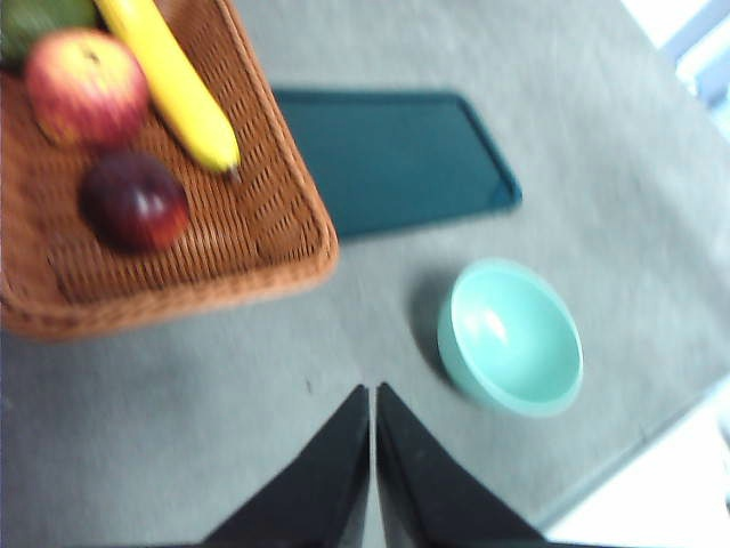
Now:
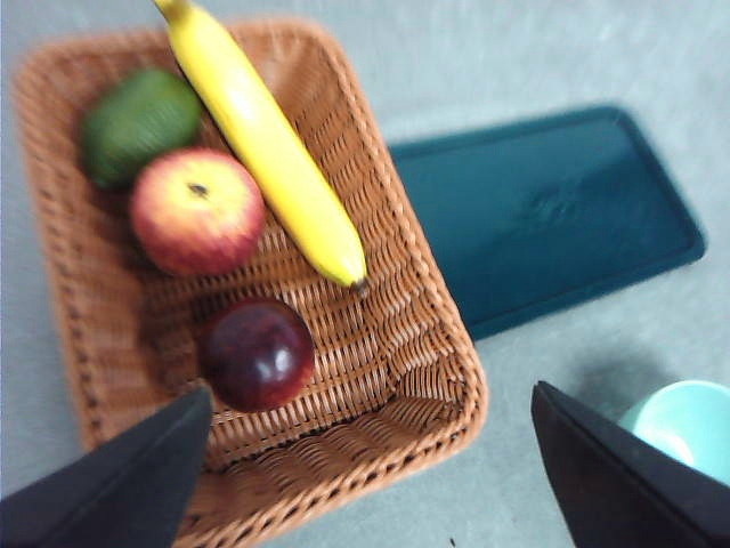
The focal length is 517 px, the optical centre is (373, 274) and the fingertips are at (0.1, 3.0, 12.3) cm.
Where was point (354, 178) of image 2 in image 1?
[233, 94]
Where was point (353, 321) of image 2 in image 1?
[227, 210]
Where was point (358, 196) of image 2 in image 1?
[236, 108]
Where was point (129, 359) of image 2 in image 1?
[15, 204]
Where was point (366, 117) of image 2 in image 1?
[245, 44]
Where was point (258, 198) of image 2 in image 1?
[144, 78]
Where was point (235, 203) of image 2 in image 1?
[123, 74]
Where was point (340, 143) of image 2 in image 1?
[222, 66]
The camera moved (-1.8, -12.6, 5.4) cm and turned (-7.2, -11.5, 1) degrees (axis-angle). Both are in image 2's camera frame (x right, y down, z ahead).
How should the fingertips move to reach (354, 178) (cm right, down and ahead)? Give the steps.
Match in image 1: (233, 94)
Lens distortion: small
Corrected for the turn = (233, 94) rotated by (7.2, 11.5, -1) degrees = (332, 27)
Parallax in y = 27 - 178 = -151 px
Pixels from centre = 27 - 274 = -247 px
Depth = (focal length × move down - pixels from centre × move ahead) / parallax = (517 × (-12.6) - (-247) × 5.4) / (-151) = (-6514.2 - (-1333.8)) / (-151) = -5180.4 / (-151) = 34.3 cm
Right of the camera = (x - centre x) × depth / focal length = (354 - 373) × 34.3 / 517 = -1.3 cm
Down from the camera = (y - centre y) × depth / focal length = (178 - 274) × 34.3 / 517 = -6.4 cm
From the fingertips = (right, down, depth) - fingertips = (-1.3, -6.4, 34.3) - (0.1, 3.0, 12.3) = (-1.4, -9.4, 22.0) cm
Between the fingers? no
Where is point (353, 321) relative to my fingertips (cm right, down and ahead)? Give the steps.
Match in image 1: (227, 210)
Lens distortion: small
Corrected for the turn = (227, 210) rotated by (7.2, 11.5, -1) degrees = (331, 148)
Parallax in y = 148 - 321 = -173 px
Pixels from centre = 148 - 274 = -126 px
Depth = (focal length × move down - pixels from centre × move ahead) / parallax = (517 × (-12.6) - (-126) × 5.4) / (-173) = (-6514.2 - (-680.4)) / (-173) = -5833.8 / (-173) = 33.7 cm
Right of the camera = (x - centre x) × depth / focal length = (353 - 373) × 33.7 / 517 = -1.3 cm
Down from the camera = (y - centre y) × depth / focal length = (321 - 274) × 33.7 / 517 = 3.1 cm
From the fingertips = (right, down, depth) - fingertips = (-1.3, 3.1, 33.7) - (0.1, 3.0, 12.3) = (-1.4, 0.1, 21.4) cm
Between the fingers? no
